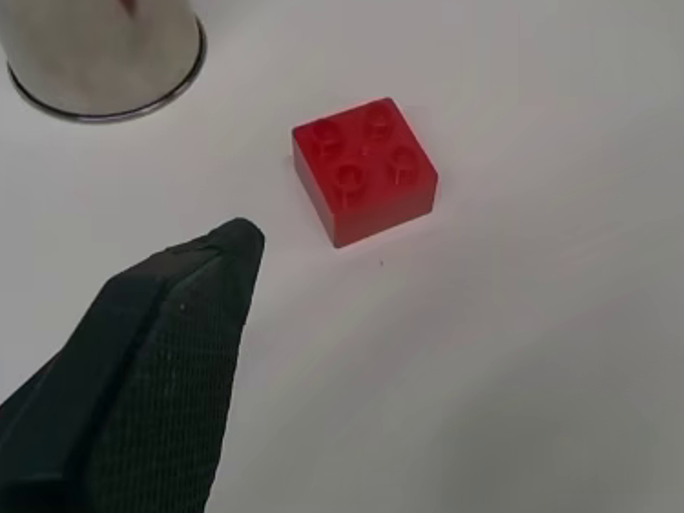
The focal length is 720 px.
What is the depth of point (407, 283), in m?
0.195
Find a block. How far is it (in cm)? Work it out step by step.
Position in the image: (365, 172)
Edges: (343, 112), (388, 227)
Span in the image = √((388 − 343)² + (227 − 112)²) = 123 px
Physical span ≈ 3.5 cm
Depth = focal length × physical span ÷ span in the image = 720 × 3.5 ÷ 123 = 20.5 cm
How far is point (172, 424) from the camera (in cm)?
7.0
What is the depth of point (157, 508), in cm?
6.7
